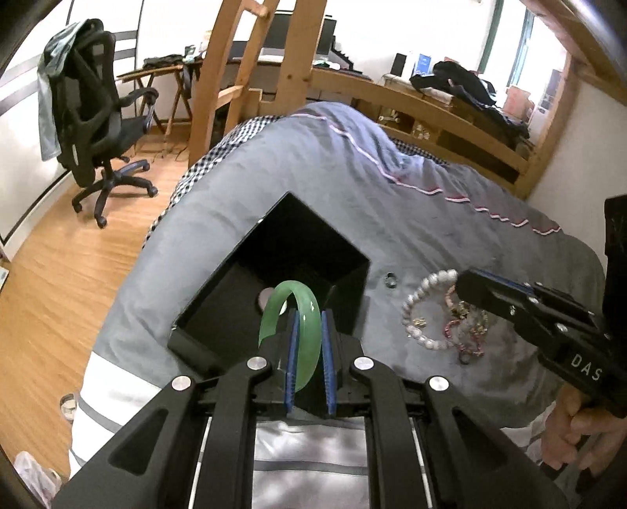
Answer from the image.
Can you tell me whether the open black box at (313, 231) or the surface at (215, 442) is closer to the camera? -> the surface at (215, 442)
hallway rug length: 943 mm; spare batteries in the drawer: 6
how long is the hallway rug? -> 943 mm
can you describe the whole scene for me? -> a black gripper is holding a green bangle over an open black box on a bed with grey bedding. a beaded bracelet and some other jewellery lie to the right of the box, and a hand is visible at the right edge. behind the bed's wooden frame there's a wooden floor, an office chair and some furniture with things on it.
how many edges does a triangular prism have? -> nine edges
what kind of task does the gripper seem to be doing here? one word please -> sorting
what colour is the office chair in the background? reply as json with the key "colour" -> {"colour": "black"}
